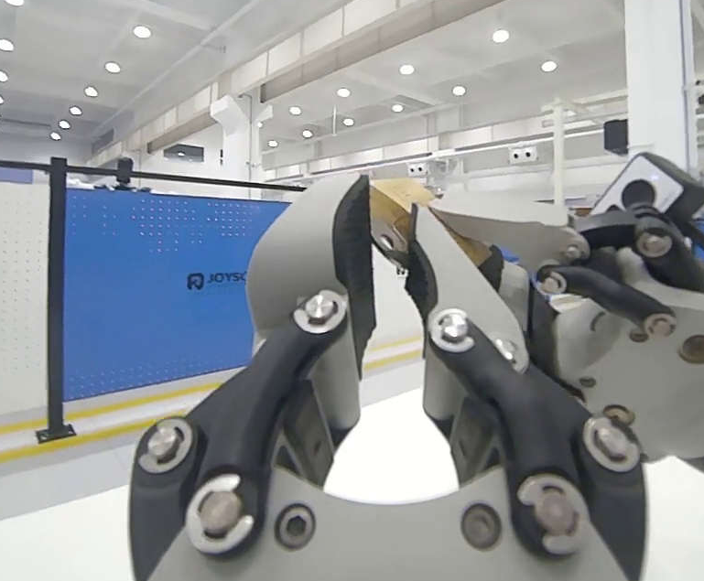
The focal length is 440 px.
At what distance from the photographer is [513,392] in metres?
0.08

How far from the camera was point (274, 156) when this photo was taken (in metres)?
7.43

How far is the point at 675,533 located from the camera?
0.37 meters

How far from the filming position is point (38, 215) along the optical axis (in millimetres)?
1762

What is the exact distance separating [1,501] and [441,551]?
6.291ft

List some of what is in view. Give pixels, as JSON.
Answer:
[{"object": "padlock", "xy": [398, 198]}]

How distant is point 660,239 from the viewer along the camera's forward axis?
0.14 m

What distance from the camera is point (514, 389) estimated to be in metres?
0.08

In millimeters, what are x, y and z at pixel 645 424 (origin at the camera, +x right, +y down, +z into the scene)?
(115, 54, 166)

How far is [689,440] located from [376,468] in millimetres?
379

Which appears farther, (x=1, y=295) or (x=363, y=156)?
(x=363, y=156)

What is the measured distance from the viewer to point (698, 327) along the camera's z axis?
0.14 m

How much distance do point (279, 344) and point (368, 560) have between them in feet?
0.15

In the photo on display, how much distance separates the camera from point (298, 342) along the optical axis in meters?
0.10

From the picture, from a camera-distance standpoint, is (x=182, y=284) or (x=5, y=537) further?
(x=182, y=284)

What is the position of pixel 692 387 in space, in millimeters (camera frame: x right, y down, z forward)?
(126, 37, 153)

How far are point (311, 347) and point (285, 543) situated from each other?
37 millimetres

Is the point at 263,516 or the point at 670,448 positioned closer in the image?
the point at 263,516
